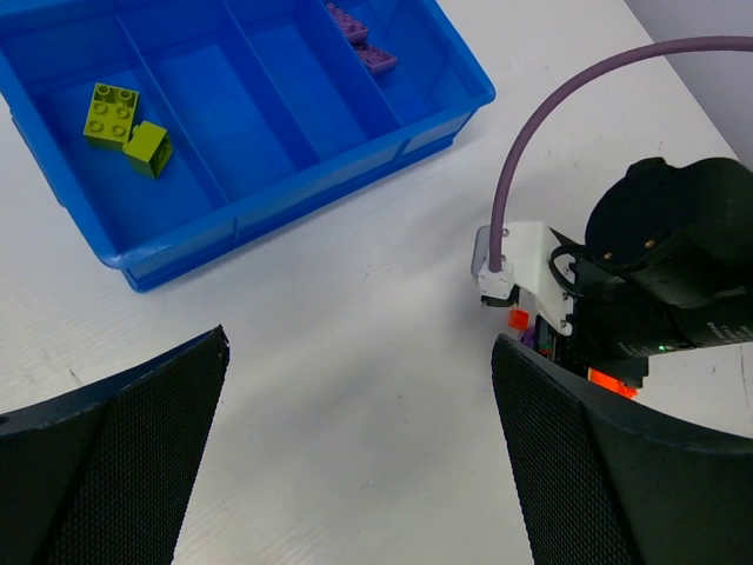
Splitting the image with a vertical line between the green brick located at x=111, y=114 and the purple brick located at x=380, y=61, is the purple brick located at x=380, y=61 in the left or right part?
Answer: right
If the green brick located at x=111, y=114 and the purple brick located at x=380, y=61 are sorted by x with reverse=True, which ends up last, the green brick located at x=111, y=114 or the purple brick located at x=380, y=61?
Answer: the green brick
